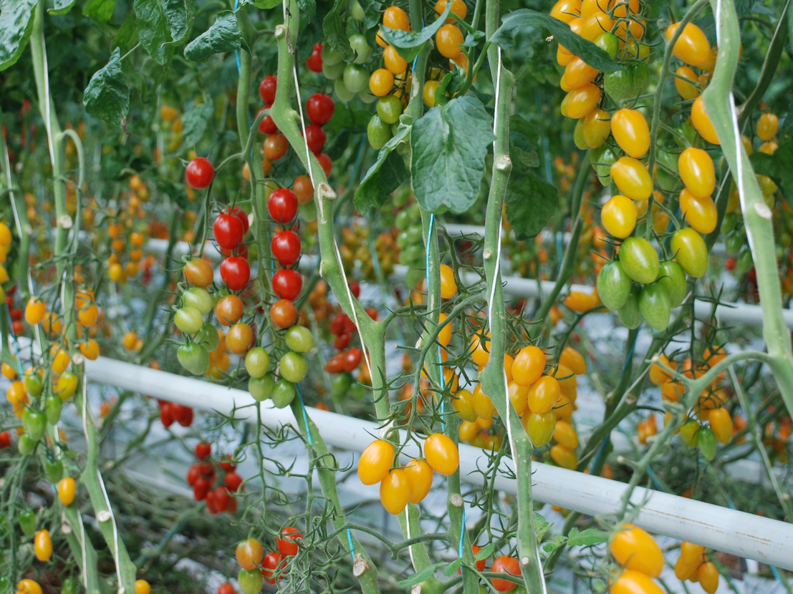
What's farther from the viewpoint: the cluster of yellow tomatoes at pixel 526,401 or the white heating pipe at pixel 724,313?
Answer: white heating pipe
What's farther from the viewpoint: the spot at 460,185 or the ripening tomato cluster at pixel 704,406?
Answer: ripening tomato cluster at pixel 704,406
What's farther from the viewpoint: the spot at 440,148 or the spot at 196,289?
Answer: spot at 196,289
